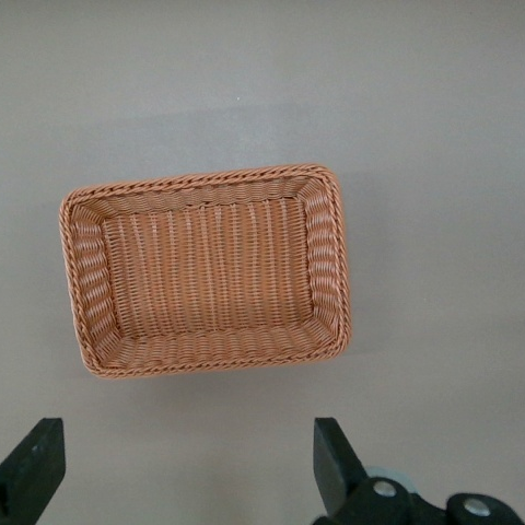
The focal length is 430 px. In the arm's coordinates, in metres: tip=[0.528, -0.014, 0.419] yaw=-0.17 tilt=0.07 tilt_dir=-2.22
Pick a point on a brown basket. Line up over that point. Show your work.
Brown basket: pixel (211, 270)
Going straight down, the gripper lands at: (219, 266)
Gap right in the picture ≈ -0.011 m
Gap up in the picture ≈ -0.006 m
Picture right, in the arm's axes = (cos(yaw), sin(yaw)) = (cos(-0.17), sin(-0.17)) = (0.986, -0.169)
Picture up, in the arm's axes = (-sin(yaw), cos(yaw)) = (0.169, 0.986)
Move = gap right × picture right + gap up × picture up = -0.011 × (0.986, -0.169) + (-0.006) × (0.169, 0.986) = (-0.012, -0.004) m
New position = tip + move = (0.528, -0.014) + (-0.012, -0.004) = (0.516, -0.018) m
Distance to move = √((-0.012)² + (-0.004)²) = 0.013 m
Lined up before the move (within 0.02 m)? 0.013 < 0.02, so yes
